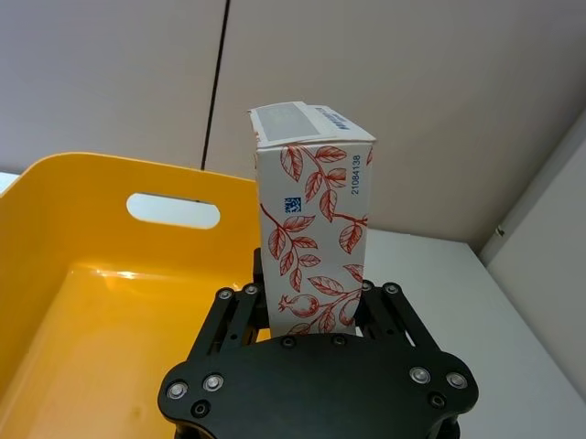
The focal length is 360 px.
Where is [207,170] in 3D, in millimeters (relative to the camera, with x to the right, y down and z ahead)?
(-112, -60, 463)

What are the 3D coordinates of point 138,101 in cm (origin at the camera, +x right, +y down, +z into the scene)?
(-17.5, -13.0, 40.2)

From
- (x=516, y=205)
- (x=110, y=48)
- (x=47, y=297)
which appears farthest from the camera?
(x=516, y=205)

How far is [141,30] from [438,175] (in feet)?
1.306

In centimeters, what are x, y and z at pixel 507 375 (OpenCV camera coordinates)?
(22.5, 16.7, 37.6)

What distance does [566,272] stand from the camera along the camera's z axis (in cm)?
43.0

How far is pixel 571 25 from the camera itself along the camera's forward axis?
38.2 cm

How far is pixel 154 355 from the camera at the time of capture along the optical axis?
27.9cm

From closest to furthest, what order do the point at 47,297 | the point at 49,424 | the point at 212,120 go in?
the point at 49,424 < the point at 47,297 < the point at 212,120

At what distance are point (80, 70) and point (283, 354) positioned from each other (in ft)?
1.297

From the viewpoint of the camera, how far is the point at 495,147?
0.470m

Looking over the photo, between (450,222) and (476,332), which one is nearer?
(476,332)

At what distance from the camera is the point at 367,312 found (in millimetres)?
145

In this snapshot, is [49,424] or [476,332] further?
[476,332]

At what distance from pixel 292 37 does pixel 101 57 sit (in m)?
0.199

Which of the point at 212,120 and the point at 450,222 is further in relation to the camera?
the point at 450,222

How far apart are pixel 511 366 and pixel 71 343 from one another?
42.6 cm

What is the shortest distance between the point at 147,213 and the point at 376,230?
0.311 meters

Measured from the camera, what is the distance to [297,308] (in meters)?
0.132

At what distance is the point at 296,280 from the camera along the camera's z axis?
0.412ft

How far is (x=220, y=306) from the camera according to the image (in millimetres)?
146

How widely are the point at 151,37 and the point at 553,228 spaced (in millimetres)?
522

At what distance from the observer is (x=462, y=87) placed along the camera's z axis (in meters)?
0.414
